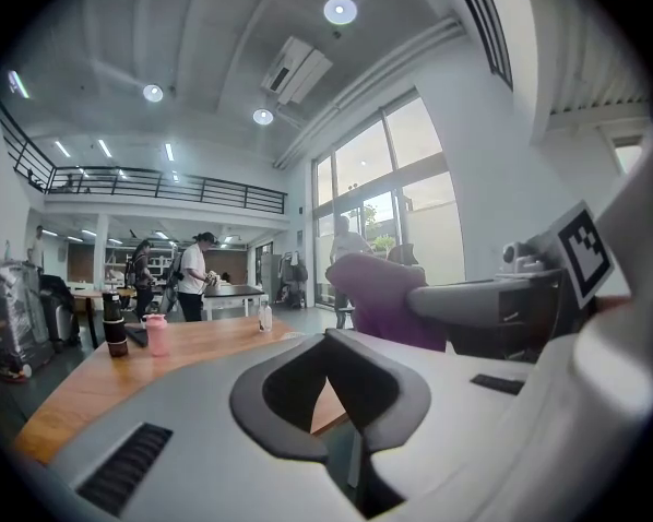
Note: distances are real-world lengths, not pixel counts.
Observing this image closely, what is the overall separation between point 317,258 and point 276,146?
3788 mm

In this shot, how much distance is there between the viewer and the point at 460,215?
184.2cm

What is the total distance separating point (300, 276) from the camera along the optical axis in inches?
164.18

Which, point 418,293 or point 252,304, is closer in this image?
point 418,293

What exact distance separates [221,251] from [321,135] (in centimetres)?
509.8

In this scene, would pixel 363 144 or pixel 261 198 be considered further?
pixel 261 198

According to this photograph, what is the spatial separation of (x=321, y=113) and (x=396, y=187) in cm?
250.4

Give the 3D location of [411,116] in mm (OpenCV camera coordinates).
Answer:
(1696, -2827, 2355)

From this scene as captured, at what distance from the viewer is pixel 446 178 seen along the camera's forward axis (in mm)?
2103

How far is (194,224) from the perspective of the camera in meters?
3.722

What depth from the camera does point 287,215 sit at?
502.0cm

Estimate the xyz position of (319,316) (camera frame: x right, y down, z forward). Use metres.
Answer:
(-0.156, 1.241, 3.607)

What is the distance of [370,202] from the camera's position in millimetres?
3189

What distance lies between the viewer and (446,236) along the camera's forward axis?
2.170 metres

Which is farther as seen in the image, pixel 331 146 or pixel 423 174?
pixel 331 146

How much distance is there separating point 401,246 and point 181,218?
463.4 cm

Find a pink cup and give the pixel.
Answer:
(154,334)

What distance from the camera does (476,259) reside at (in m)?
1.718
